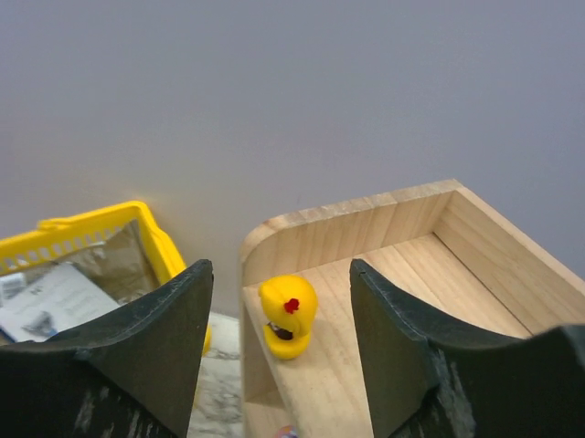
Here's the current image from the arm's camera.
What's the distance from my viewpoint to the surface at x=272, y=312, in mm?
Approx. 209 mm.
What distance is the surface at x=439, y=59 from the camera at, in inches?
Approx. 14.8 in.
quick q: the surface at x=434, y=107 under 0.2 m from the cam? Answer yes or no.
No.
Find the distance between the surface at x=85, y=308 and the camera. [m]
Approx. 0.502 m.
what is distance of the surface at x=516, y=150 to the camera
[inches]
Approx. 16.5 in.
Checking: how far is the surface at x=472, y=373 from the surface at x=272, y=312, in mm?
Approx. 167 mm.
